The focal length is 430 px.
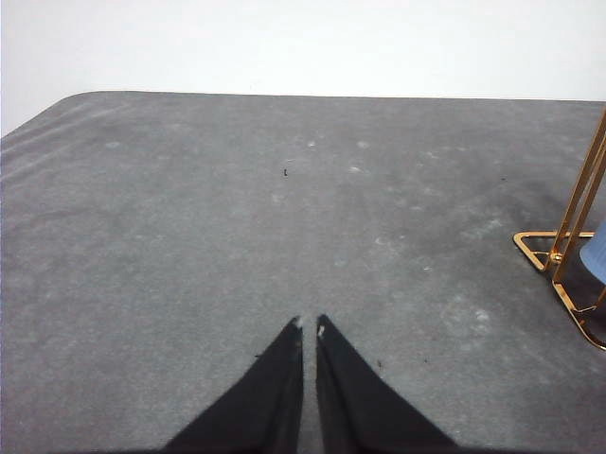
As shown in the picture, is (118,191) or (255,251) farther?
(118,191)

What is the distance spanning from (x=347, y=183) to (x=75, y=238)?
0.257 meters

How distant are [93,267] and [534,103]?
677 millimetres

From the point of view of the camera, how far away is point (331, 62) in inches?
26.42

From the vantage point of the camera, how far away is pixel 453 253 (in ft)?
1.149

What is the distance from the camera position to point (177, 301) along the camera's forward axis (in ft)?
0.983

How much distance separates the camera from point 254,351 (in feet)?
0.866

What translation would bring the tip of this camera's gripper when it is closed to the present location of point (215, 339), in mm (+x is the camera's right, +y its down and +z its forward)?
(-61, 41, 148)

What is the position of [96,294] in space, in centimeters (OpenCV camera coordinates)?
(-15.0, 4.7, 30.3)

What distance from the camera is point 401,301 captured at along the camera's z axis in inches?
11.92

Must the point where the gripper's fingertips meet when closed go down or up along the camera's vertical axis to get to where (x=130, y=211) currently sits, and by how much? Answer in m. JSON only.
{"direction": "up", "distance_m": 0.044}

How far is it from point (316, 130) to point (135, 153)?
22.9 centimetres

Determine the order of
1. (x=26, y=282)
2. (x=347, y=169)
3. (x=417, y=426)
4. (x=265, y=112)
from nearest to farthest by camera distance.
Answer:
(x=417, y=426), (x=26, y=282), (x=347, y=169), (x=265, y=112)

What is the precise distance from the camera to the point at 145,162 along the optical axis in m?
0.483

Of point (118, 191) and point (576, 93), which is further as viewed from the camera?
point (576, 93)

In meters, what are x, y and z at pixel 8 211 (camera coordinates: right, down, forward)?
(-0.274, -0.015, 0.392)

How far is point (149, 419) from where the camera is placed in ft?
0.740

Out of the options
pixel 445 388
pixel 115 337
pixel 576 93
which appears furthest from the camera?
pixel 576 93

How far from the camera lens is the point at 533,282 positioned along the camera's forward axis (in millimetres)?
324

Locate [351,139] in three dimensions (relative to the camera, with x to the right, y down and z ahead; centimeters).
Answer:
(5.3, -11.3, 55.3)

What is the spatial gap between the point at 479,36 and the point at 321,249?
0.491 m

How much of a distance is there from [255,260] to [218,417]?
0.265m

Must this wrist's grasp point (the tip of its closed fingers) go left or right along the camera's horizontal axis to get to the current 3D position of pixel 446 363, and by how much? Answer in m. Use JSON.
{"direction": "right", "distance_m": 0.081}

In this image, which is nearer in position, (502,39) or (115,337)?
(115,337)

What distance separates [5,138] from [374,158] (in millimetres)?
453

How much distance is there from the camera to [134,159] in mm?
488

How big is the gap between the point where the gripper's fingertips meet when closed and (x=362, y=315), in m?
0.173
